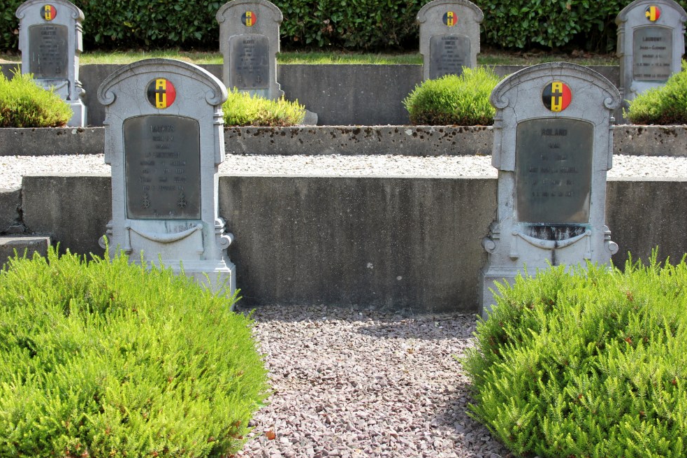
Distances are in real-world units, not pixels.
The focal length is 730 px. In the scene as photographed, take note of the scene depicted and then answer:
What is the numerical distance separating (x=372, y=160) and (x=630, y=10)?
6.41 m

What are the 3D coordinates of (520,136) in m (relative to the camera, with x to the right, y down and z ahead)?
(1.27, -0.67, 5.26)

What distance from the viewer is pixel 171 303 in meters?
3.60

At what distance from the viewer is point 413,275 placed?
566 centimetres

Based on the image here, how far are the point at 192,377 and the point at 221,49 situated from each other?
9.21 meters

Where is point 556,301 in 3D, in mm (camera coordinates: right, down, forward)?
(1057, 361, 3625)

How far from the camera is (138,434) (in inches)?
109

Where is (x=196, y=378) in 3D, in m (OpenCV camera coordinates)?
(-0.63, 0.64, 3.12)

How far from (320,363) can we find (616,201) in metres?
2.62

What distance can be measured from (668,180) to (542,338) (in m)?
2.81

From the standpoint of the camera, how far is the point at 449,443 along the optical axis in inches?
133

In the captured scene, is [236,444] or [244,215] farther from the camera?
[244,215]

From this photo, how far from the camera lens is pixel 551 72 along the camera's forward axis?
16.9ft

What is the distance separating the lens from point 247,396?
3397 millimetres

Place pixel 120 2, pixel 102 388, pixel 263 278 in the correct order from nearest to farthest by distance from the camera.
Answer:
1. pixel 102 388
2. pixel 263 278
3. pixel 120 2

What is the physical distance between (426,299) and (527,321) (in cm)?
213

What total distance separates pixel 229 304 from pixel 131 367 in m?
0.89

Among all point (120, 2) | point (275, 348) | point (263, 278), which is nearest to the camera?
point (275, 348)

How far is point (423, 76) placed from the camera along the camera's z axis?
11.5m

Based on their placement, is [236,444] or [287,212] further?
[287,212]

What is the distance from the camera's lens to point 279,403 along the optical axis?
3.84m

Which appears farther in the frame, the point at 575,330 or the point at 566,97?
the point at 566,97

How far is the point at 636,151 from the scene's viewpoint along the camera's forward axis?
7.45 meters
